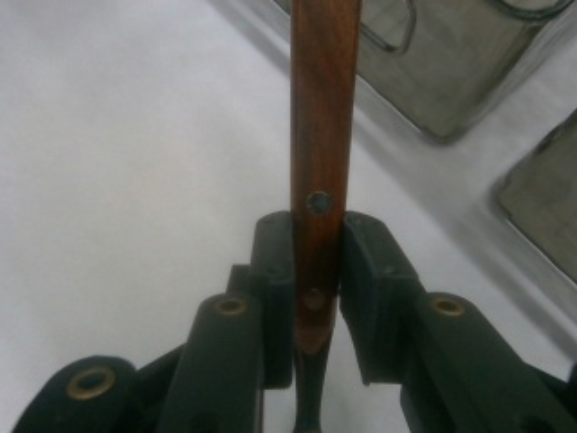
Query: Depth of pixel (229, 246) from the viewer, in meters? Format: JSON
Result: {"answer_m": 0.169}
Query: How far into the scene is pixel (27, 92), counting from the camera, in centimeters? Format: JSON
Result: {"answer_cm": 19.8}
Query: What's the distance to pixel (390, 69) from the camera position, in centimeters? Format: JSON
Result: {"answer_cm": 15.9}
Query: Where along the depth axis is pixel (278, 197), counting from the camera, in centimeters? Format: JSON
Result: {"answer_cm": 17.3}
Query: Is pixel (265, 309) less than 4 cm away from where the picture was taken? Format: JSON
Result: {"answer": false}
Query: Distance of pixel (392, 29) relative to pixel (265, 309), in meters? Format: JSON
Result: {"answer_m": 0.118}
